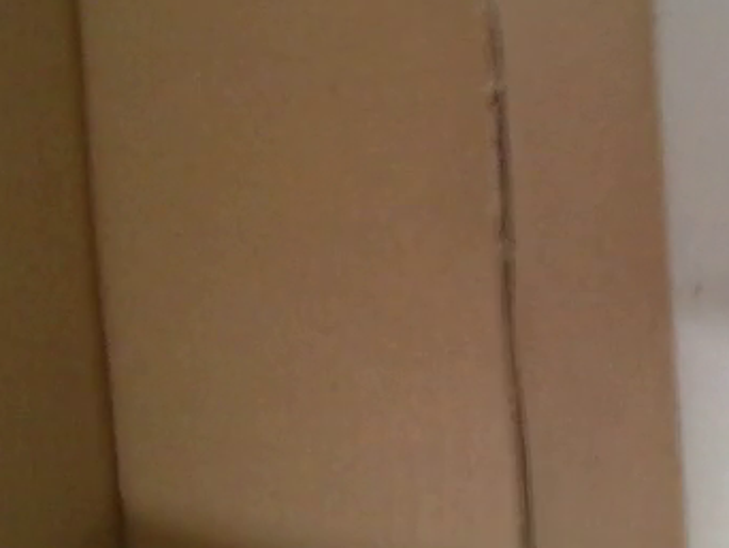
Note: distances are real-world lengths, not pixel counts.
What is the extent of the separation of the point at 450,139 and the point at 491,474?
6.1 cm

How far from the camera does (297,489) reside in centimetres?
17.5

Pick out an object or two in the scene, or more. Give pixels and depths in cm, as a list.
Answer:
- box [299, 205]: 17.2 cm

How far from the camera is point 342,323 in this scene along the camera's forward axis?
16.7cm

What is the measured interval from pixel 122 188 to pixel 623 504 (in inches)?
5.08

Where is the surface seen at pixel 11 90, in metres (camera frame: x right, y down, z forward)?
(-0.073, -0.039, 0.190)

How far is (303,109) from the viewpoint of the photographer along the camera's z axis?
0.17 metres

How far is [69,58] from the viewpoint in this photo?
201 millimetres

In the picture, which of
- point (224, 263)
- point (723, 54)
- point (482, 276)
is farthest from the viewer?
point (224, 263)

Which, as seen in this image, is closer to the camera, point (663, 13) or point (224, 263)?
point (663, 13)

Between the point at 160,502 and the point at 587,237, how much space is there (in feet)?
0.38

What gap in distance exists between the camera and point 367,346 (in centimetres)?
16.4

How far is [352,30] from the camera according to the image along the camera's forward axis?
0.16m

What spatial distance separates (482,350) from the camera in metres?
0.15

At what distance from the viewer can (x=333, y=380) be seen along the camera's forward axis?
16.9 cm

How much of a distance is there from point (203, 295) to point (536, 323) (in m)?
0.08

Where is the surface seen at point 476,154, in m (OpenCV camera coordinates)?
(0.020, -0.021, 0.150)
